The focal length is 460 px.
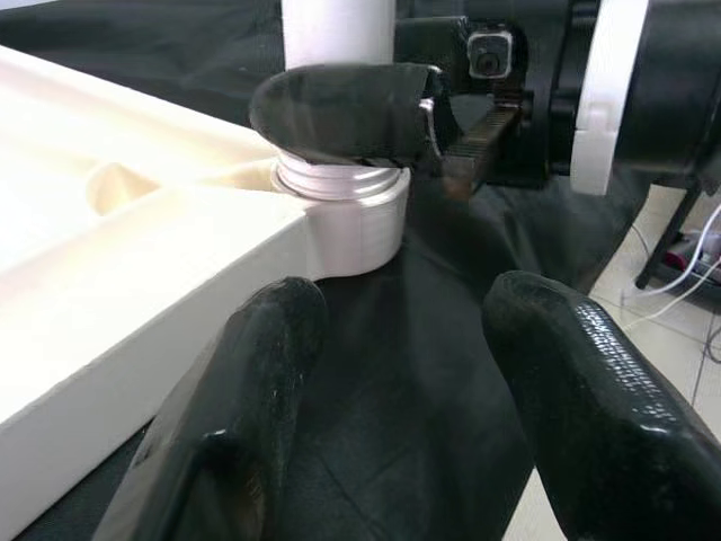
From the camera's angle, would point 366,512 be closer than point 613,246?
Yes

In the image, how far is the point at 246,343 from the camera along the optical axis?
6.8 cm

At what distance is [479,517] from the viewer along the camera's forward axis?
0.360ft

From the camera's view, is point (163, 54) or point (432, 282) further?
point (163, 54)

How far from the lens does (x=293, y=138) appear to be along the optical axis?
133 millimetres

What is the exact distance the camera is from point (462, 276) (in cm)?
17.7

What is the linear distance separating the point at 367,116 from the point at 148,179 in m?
0.11

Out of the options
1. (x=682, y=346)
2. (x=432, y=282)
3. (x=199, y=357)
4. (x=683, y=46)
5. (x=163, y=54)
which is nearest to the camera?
(x=199, y=357)

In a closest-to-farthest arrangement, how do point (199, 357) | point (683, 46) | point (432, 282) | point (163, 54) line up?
1. point (199, 357)
2. point (683, 46)
3. point (432, 282)
4. point (163, 54)

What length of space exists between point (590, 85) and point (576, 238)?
0.347 ft

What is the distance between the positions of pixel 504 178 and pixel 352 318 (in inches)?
2.63

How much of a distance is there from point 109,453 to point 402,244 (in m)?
0.12

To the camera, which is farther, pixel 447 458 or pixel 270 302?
pixel 447 458

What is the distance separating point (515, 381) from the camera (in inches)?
3.30

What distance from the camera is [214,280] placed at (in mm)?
117

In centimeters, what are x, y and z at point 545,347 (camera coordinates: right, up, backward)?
(2.8, -1.3, -7.3)

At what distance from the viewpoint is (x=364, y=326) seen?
15.5 cm

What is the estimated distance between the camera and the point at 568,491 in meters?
0.07

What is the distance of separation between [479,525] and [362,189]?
101 mm

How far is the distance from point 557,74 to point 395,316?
8.8 centimetres

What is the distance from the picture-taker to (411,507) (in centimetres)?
11.0

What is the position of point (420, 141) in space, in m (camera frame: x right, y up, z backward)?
(0.014, 0.032, -0.118)

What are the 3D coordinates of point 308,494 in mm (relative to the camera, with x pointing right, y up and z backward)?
(-14, -55, -110)
